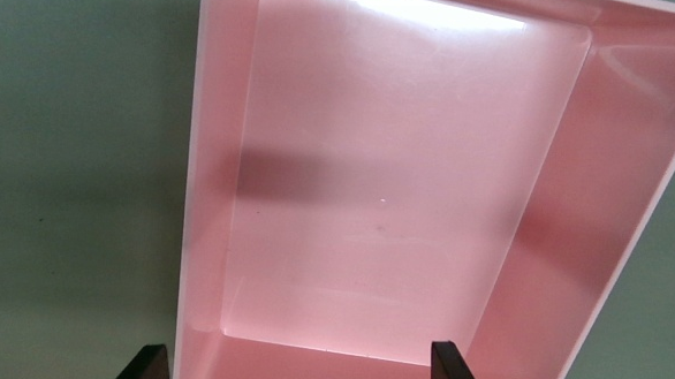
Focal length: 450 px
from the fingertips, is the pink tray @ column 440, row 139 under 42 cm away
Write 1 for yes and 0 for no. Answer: 1
